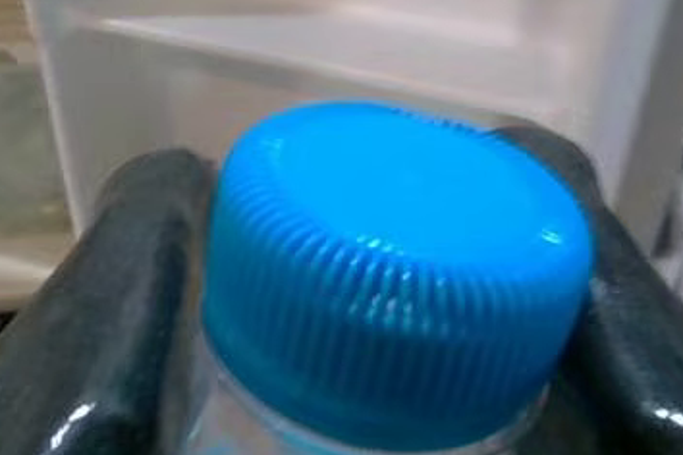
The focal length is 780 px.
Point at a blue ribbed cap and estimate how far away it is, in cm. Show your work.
Position in the image: (402, 259)
Opposite edges: (211, 237), (571, 324)
Size in pixels = √((571 − 211)² + (324 − 237)²) = 370 px
Actual size ≈ 3.0 cm
Depth = focal length × actual size / size in pixels = 780 × 3.0 / 370 = 6.3 cm
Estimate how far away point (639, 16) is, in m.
0.34
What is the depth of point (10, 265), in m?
0.85
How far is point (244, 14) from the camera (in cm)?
49.6
